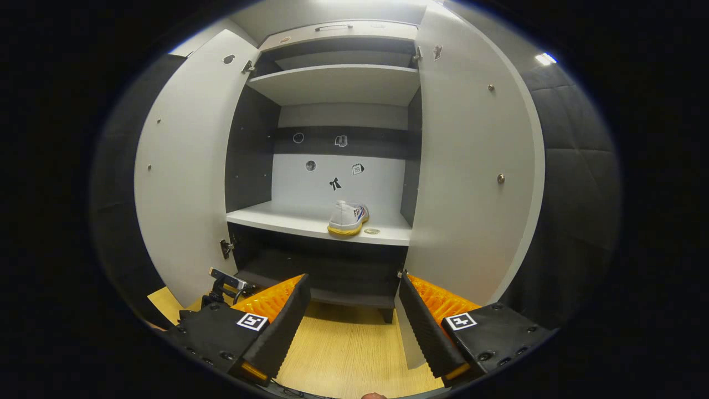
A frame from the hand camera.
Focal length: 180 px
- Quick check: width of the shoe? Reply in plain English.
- The physical width of the shoe comes out to 6.9 centimeters.
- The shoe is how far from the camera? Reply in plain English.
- The estimated depth of the shoe from the camera is 35.3 centimeters.
